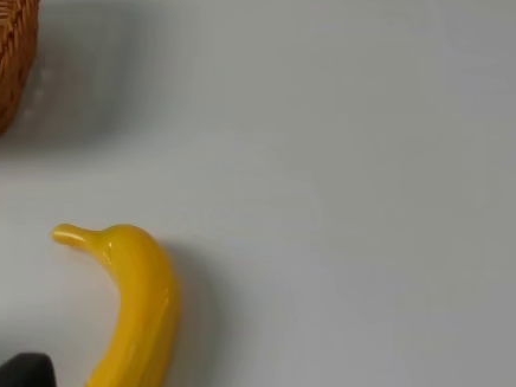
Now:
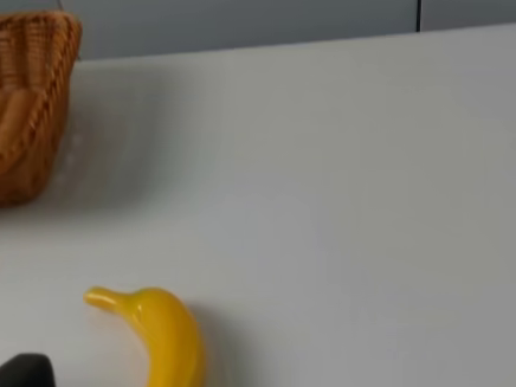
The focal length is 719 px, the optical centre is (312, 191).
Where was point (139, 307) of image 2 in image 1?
[109, 244]
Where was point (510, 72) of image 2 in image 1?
[502, 6]
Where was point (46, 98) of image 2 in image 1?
[12, 30]
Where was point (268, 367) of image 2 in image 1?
[244, 305]
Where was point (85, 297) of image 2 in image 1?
[53, 235]
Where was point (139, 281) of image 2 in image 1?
[110, 218]
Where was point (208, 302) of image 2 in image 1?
[183, 240]
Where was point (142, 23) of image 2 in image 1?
out of view
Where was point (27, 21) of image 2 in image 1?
out of view
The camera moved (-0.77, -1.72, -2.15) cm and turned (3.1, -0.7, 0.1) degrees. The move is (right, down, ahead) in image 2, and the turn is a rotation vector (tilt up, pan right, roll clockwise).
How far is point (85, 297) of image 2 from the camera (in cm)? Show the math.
Match in image 1: (53, 235)
Lens distortion: small
Without the rotation = (53, 235) rotated by (-3.1, 0.7, -0.1) degrees = (62, 274)
Disparity in x = 62 - 85 = -23 px
Pixels from centre = 62 - 312 = -250 px
Depth = (focal length * move right - pixels from centre * move ahead) / disparity = (719 * (-0.77) - (-250) * (-2.15)) / (-23) = (-553.63 - 537.5) / (-23) = -1091.13 / (-23) = 47.4 cm
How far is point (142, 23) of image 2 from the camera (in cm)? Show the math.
Match in image 1: out of view, so can't triangulate
Estimated depth ~ 75.9 cm
